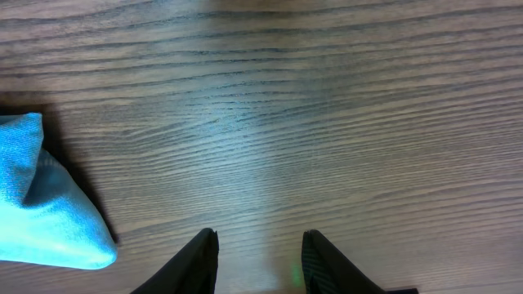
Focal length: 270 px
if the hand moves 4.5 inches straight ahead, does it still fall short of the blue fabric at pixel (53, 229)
no
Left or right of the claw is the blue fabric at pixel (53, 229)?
left
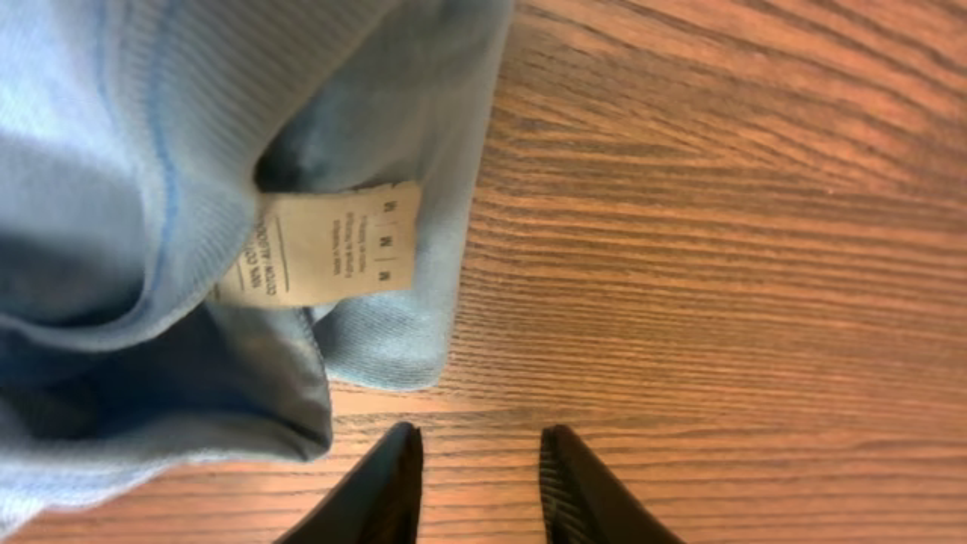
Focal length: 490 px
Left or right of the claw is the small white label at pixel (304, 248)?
left
